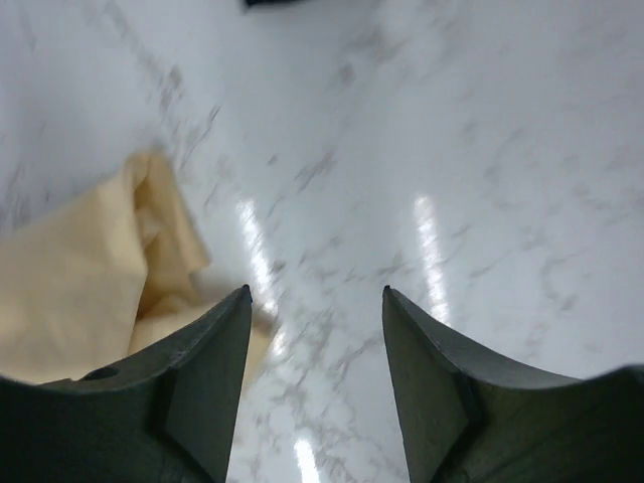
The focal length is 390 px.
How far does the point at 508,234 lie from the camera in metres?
0.278

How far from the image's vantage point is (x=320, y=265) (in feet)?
1.003

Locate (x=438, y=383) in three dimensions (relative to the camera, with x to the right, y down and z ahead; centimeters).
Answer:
(2.5, 2.9, 8.1)

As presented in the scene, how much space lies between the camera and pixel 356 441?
0.336 m

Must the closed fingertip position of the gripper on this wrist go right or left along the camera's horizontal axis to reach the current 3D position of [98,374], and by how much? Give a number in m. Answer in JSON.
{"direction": "left", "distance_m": 0.041}

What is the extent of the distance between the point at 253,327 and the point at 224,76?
19.4cm

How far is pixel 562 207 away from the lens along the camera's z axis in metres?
0.269

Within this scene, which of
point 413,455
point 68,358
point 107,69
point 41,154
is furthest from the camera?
point 41,154

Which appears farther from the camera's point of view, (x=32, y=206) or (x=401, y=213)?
(x=32, y=206)

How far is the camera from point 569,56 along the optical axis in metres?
0.249

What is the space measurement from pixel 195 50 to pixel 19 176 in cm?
19.1

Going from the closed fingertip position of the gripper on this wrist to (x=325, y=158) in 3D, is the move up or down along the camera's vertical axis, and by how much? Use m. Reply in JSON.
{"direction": "up", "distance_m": 0.082}

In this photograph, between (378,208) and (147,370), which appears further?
(378,208)

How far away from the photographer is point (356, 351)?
1.040 feet

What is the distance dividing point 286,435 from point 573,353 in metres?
0.241

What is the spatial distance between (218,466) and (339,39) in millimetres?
261

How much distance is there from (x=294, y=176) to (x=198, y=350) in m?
0.217

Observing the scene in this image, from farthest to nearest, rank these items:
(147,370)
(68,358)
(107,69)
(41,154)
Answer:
(41,154)
(107,69)
(68,358)
(147,370)

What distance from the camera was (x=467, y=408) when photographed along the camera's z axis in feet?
0.215

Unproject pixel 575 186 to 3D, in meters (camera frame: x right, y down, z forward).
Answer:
(0.173, -0.038, 0.265)

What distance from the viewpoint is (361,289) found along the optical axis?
30.5 centimetres

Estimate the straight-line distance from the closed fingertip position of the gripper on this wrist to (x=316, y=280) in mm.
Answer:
160

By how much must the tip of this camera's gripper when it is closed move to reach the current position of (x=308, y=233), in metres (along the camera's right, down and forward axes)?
(-0.007, -0.027, 0.153)

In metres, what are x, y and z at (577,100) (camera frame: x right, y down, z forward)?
(0.167, -0.093, 0.253)

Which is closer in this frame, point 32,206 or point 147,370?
point 147,370

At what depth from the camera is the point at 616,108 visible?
0.251m

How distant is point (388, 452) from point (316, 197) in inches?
8.82
